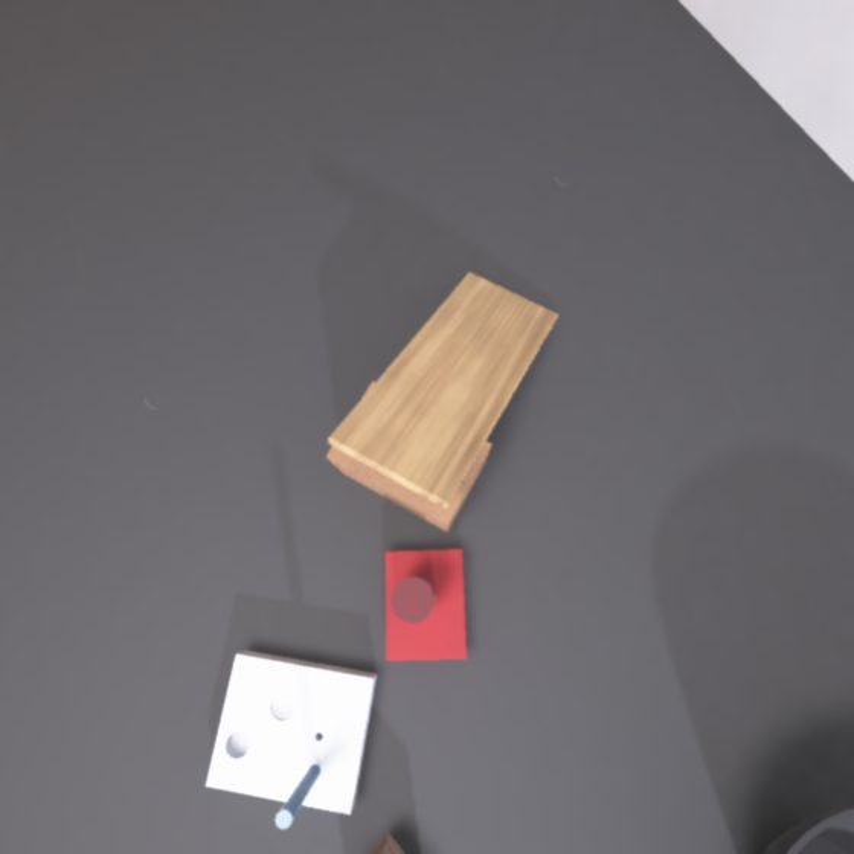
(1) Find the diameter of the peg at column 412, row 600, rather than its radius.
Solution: 27 millimeters.
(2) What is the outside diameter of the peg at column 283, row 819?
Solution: 8 millimeters.
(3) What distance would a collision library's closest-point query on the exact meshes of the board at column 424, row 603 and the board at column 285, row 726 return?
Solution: 13 millimeters.
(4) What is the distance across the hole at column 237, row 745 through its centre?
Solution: 16 millimeters.
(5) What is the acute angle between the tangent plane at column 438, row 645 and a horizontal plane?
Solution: 0 deg.
